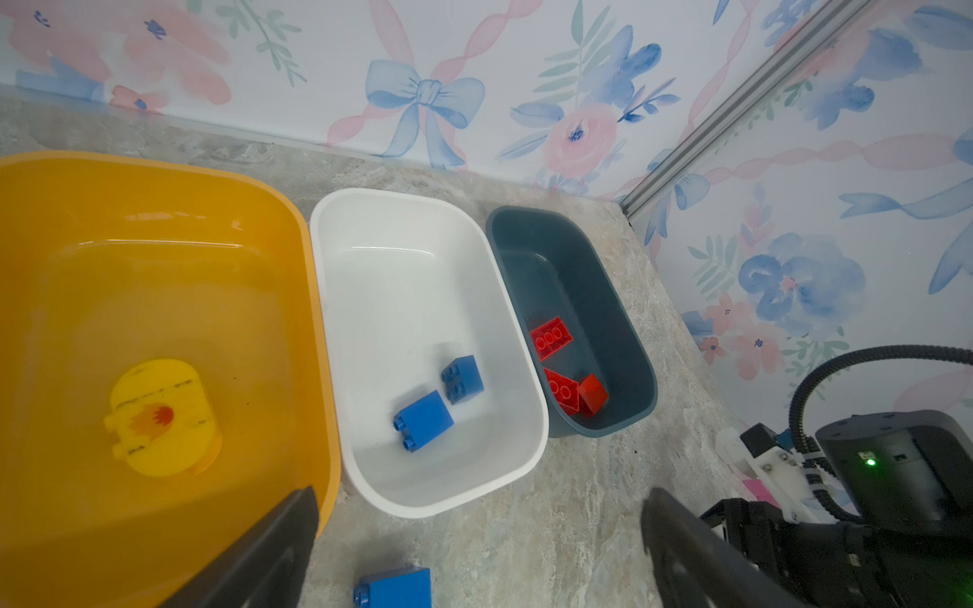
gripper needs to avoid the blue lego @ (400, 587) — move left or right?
right
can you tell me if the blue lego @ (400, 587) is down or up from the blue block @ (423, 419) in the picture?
down
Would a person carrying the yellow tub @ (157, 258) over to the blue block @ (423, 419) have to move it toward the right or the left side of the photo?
right
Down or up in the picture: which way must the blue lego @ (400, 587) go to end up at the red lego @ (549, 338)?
up
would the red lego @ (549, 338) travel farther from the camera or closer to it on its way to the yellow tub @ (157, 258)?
closer
